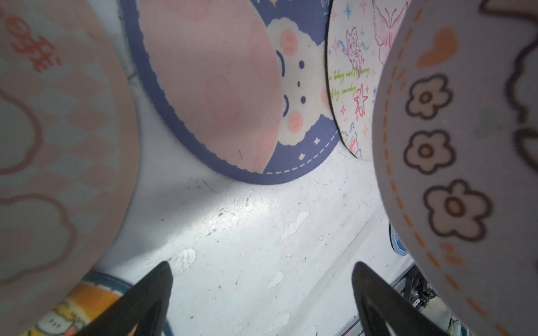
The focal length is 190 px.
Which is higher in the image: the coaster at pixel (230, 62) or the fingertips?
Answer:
The coaster at pixel (230, 62) is higher in the image.
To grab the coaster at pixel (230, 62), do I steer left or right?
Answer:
Left.
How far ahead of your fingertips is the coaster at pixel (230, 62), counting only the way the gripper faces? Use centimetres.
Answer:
The coaster at pixel (230, 62) is 6.1 cm ahead.
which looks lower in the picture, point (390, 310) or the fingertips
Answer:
Point (390, 310) is lower in the picture.
